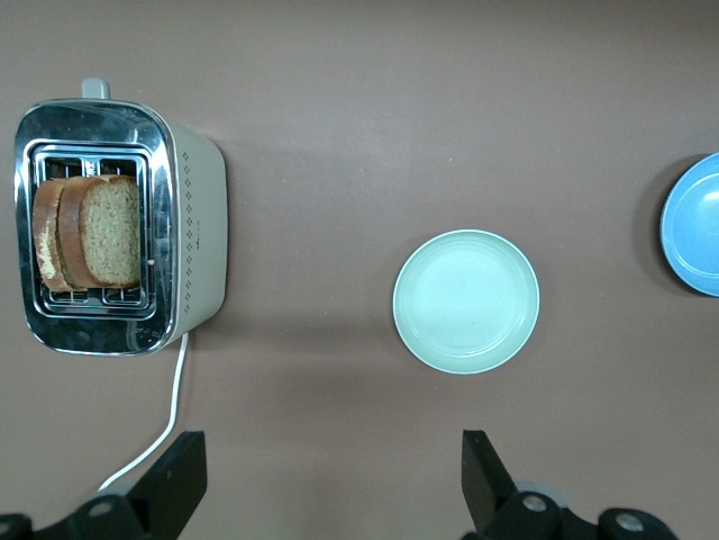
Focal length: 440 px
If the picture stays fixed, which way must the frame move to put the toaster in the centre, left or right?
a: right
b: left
b
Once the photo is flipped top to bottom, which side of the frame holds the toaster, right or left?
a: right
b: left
b
